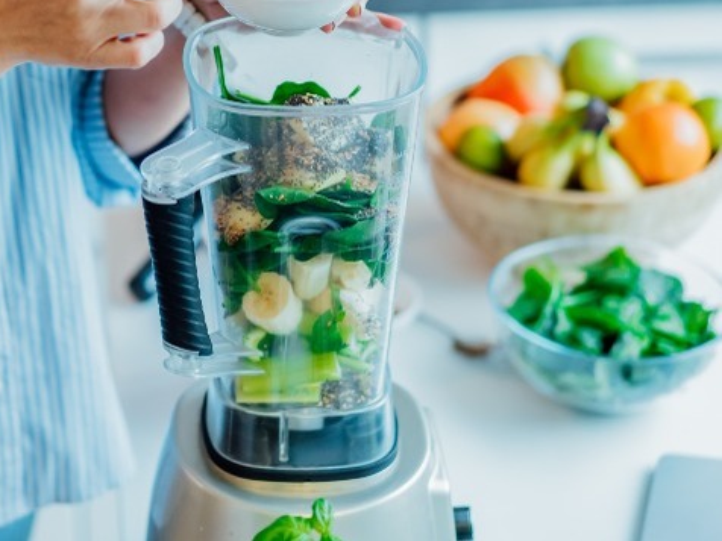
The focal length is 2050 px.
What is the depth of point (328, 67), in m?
1.399
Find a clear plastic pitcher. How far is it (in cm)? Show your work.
Position in the image: (288, 237)
Edges: (279, 469), (298, 37)
Apparent size = sqrt((298 - 279)^2 + (469 - 37)^2) = 432 px
Physical size ≈ 27.5 cm
Distance from the camera = focal length * physical size / apparent size = 2050 * 27.5 / 432 = 130.5 cm
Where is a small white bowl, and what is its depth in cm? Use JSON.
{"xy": [295, 6], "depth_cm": 124.9}
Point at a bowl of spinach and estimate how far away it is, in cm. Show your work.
Position in the image: (604, 320)
Edges: (495, 308), (716, 335)
Apparent size = sqrt((716 - 495)^2 + (335 - 308)^2) = 223 px
Physical size ≈ 18.0 cm
Distance from the camera = focal length * physical size / apparent size = 2050 * 18.0 / 223 = 165.5 cm
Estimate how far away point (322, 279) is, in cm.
128.8
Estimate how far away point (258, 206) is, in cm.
127.6
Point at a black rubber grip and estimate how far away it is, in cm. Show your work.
Position in the image: (176, 275)
Edges: (166, 205), (190, 350)
Apparent size = sqrt((190 - 166)^2 + (350 - 205)^2) = 147 px
Physical size ≈ 9.2 cm
Distance from the camera = focal length * physical size / apparent size = 2050 * 9.2 / 147 = 128.3 cm
